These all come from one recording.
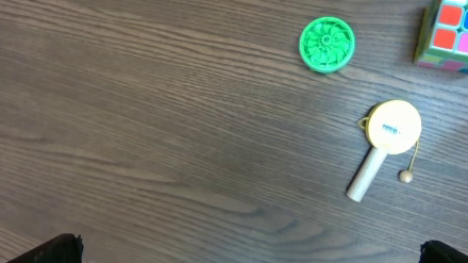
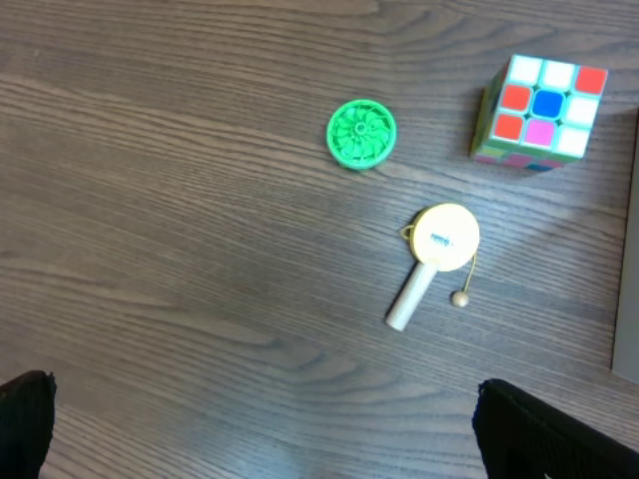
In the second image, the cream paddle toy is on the right.
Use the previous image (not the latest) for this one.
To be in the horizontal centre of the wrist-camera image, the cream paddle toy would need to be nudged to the left.
